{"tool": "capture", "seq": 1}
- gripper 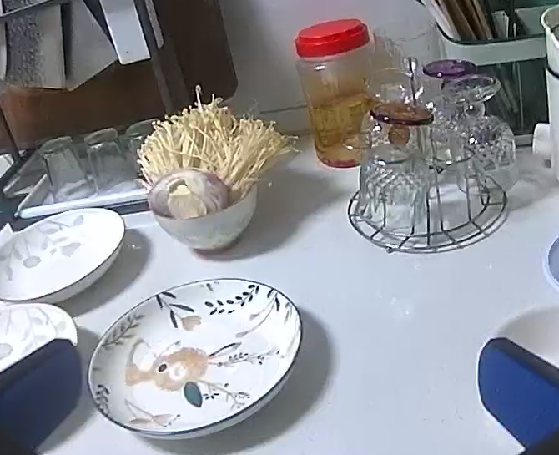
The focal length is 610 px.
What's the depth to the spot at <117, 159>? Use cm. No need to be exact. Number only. 82
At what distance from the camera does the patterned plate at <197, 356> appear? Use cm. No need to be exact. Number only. 52
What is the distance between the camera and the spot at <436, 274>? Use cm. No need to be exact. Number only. 56
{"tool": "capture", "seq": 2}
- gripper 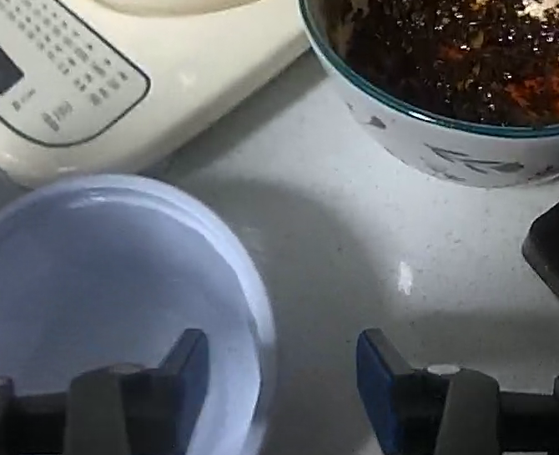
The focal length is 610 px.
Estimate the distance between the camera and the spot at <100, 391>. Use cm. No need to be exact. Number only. 9
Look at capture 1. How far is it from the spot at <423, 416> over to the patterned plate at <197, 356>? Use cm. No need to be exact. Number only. 20
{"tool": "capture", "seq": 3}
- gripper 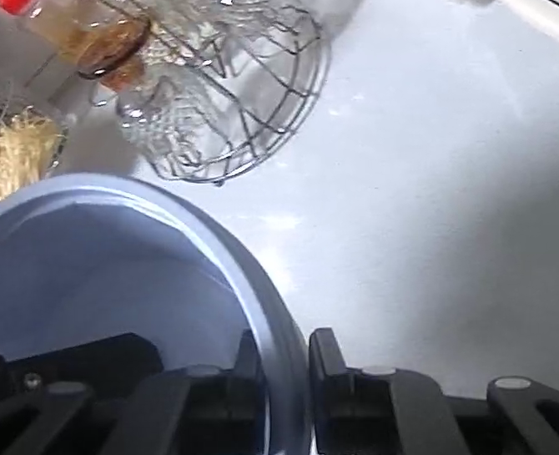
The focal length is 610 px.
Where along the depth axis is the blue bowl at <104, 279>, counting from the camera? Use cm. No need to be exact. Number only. 17
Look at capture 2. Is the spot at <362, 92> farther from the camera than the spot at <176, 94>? No.
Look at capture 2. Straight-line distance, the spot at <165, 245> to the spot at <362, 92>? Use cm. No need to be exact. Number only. 8
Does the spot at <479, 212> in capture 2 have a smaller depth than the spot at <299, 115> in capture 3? Yes.
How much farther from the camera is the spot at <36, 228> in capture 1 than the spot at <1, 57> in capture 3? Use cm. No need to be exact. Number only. 11
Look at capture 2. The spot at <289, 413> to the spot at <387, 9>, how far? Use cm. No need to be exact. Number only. 15
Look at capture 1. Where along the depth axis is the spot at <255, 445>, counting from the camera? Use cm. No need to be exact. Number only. 43
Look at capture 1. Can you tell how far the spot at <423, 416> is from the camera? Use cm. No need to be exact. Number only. 42
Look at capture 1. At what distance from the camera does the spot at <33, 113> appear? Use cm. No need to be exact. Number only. 83
